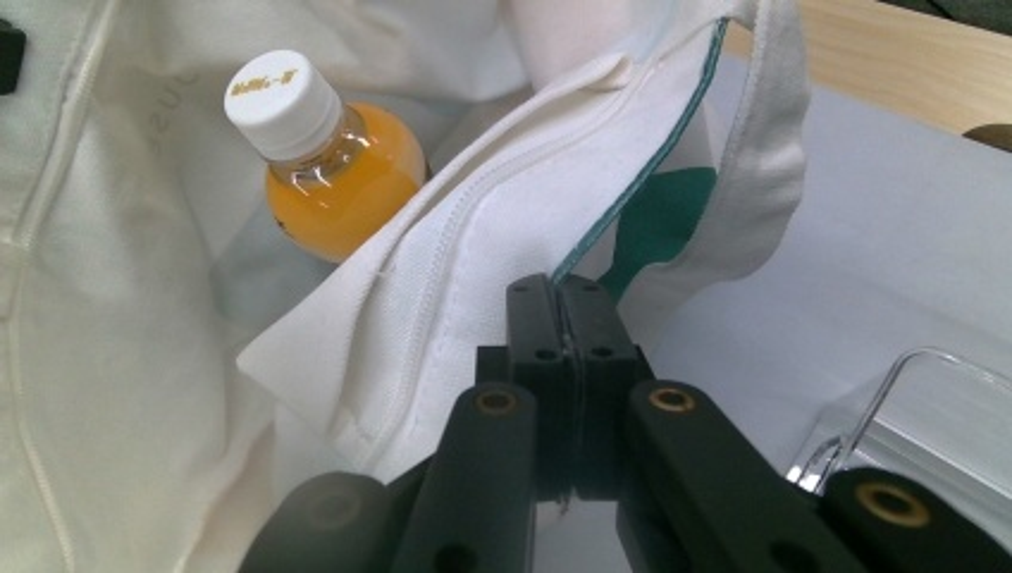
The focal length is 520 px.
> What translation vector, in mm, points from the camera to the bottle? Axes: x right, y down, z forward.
(-53, -44, 166)
